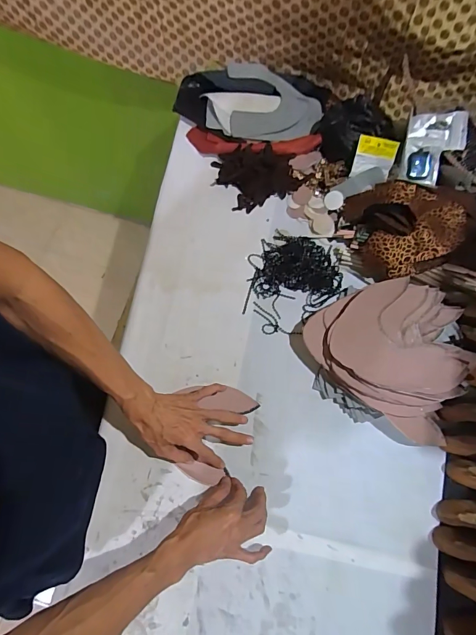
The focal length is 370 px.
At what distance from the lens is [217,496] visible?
1.725ft

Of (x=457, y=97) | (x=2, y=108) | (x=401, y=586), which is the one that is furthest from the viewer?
(x=2, y=108)

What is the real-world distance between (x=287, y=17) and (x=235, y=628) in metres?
1.068

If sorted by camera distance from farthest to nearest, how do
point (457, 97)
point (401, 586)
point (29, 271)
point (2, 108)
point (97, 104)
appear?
point (2, 108)
point (97, 104)
point (457, 97)
point (401, 586)
point (29, 271)

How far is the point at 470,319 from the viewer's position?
0.679 meters

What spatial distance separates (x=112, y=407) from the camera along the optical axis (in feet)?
1.932

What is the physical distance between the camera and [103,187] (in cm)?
149.8

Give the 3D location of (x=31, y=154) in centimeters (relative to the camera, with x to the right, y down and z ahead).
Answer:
(-78.4, -60.6, 141.2)

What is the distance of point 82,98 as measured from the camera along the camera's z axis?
1129 millimetres

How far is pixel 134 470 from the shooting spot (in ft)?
1.867

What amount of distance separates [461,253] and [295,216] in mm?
305

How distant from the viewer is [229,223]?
2.408ft

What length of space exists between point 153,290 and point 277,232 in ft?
0.873

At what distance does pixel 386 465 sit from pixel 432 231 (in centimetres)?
40.5

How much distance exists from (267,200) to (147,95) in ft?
1.875

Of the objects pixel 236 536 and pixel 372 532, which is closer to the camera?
pixel 236 536

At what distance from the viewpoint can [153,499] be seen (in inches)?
21.90

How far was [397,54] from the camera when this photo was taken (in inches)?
30.66

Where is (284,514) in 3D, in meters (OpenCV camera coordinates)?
(0.074, 0.319, 0.561)

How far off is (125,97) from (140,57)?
0.653 feet

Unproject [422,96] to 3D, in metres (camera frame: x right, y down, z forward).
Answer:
(0.380, -0.451, 0.844)

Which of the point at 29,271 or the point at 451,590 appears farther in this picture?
the point at 451,590

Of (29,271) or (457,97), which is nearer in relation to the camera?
(29,271)
